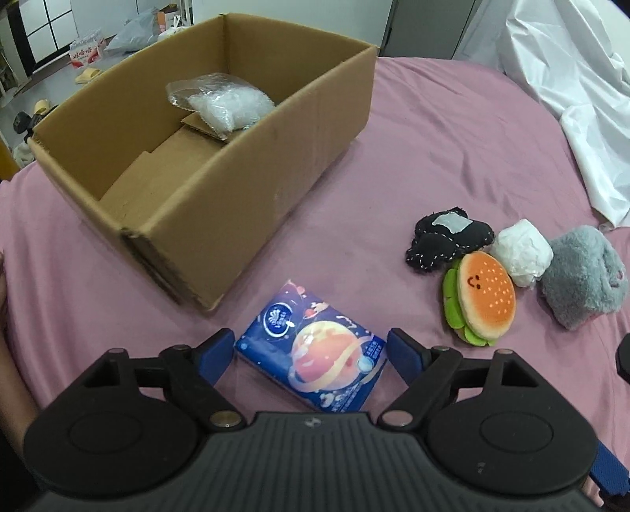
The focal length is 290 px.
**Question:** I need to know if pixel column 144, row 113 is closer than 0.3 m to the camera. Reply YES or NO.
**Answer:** YES.

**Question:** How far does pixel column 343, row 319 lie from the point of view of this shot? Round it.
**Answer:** Around 0.13 m.

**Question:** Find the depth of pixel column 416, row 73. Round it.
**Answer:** Around 0.32 m.

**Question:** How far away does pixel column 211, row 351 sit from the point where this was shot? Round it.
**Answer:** Around 0.11 m.

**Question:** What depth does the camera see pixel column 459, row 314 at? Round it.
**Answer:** Around 0.15 m.

